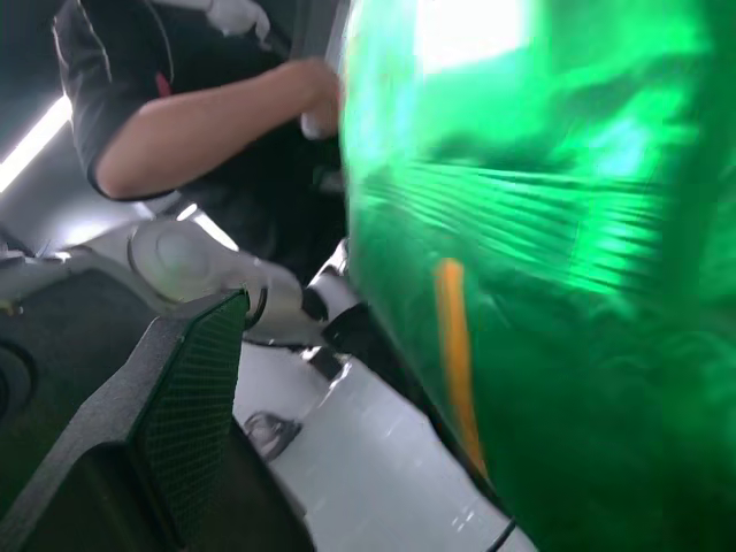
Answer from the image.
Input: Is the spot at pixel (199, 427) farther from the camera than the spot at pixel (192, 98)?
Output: No.
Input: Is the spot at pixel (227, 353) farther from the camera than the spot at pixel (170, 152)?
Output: No.
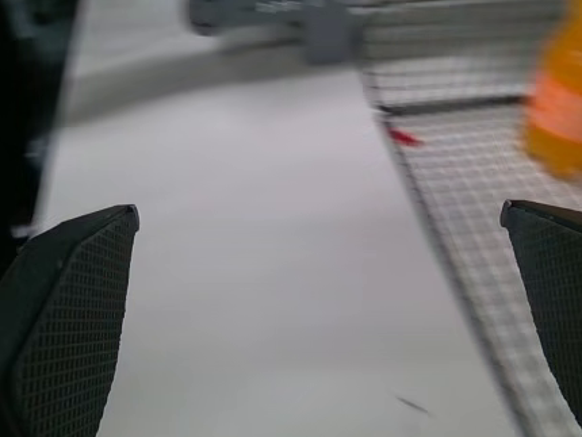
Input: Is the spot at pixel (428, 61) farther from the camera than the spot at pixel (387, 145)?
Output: Yes.
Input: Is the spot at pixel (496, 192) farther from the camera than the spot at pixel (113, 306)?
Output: Yes.
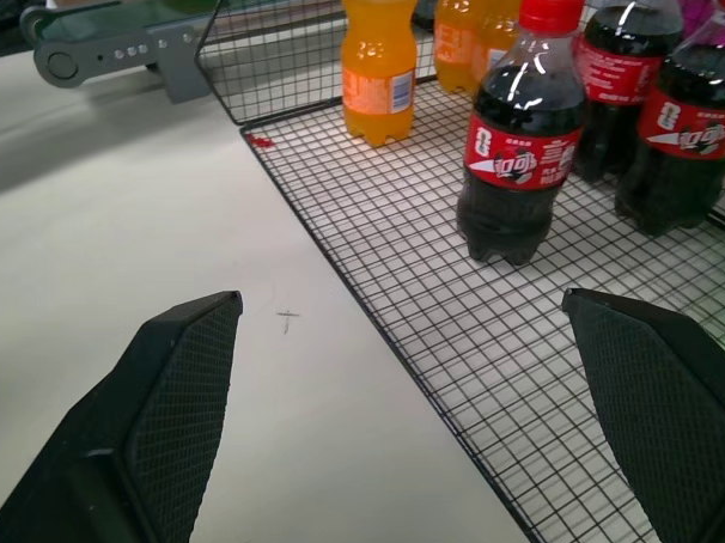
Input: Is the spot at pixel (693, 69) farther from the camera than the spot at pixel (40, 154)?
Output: No.
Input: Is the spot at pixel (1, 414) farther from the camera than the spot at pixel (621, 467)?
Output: Yes.
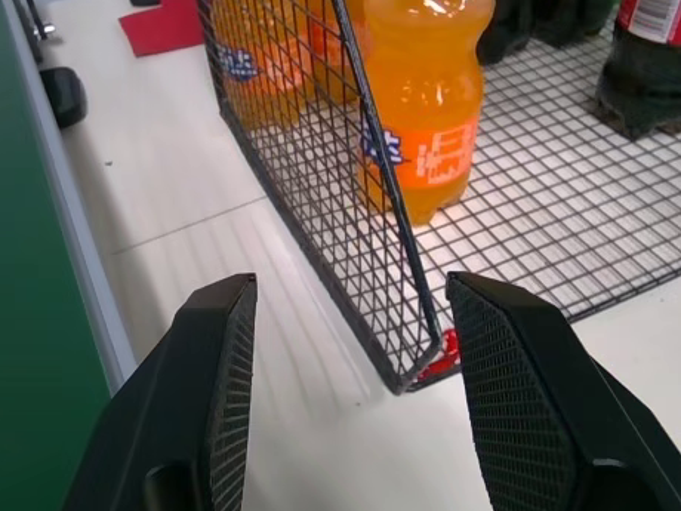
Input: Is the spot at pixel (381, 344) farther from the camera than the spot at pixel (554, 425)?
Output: Yes.
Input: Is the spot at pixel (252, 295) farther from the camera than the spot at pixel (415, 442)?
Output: No.
